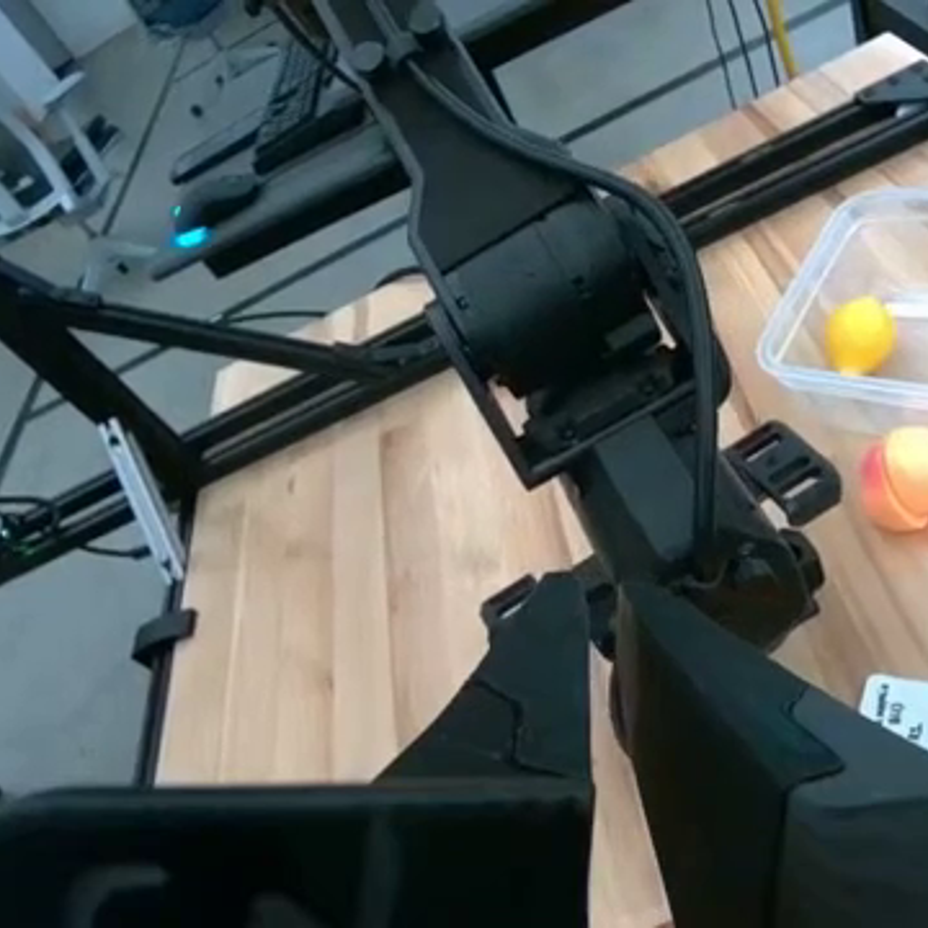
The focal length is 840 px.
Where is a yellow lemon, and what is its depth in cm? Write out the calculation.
Pixel: (862, 320)
Opposite edges: (826, 336), (895, 336)
Span in the image = 895 - 826 = 69 px
Real span ≈ 4.1 cm
Depth = focal length * real span / span in the image = 840 * 4.1 / 69 = 49.9 cm
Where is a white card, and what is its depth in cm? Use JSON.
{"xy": [903, 699], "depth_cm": 40.7}
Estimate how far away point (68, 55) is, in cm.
483.5
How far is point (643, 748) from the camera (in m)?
0.087
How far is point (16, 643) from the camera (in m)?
2.259
